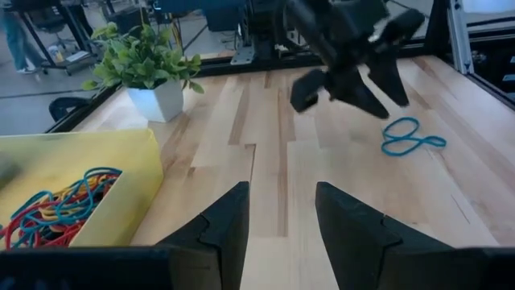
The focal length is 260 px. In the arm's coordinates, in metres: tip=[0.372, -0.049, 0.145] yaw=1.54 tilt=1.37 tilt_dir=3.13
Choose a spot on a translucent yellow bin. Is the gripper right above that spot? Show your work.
Translucent yellow bin: at (51, 159)
Going straight down, the gripper lands: below the picture
Offset right in the picture ≈ -0.313 m
Offset up in the picture ≈ 0.212 m
Picture right, in the arm's axes = (cos(yaw), sin(yaw)) = (cos(1.54), sin(1.54)) = (0.031, 1.000)
Picture up, in the arm's axes = (-sin(yaw), cos(yaw)) = (-1.000, 0.031)
Move = offset right × picture right + offset up × picture up = -0.313 × (0.031, 1.000) + 0.212 × (-1.000, 0.031) = (-0.222, -0.306) m
Goal = tip + move = (0.372, -0.049) + (-0.222, -0.306) = (0.150, -0.355) m
Length of the move = √((-0.222)² + (-0.306)²) = 0.378 m
Lined up (within 0.02 m)? 0.378 ≥ 0.02, so no
